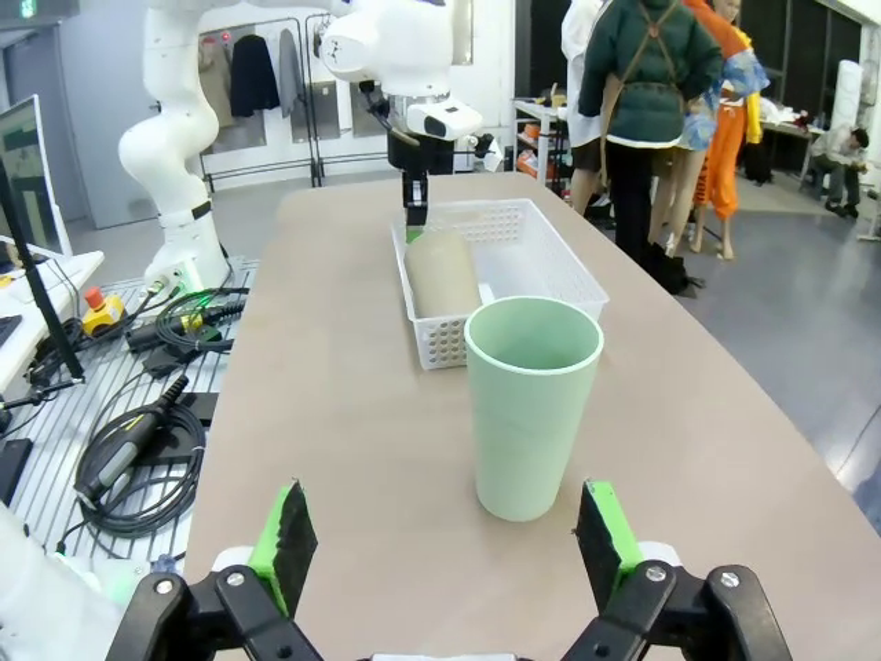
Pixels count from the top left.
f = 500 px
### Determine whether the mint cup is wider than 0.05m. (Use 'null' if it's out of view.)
yes

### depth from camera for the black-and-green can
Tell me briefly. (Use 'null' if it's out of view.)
null

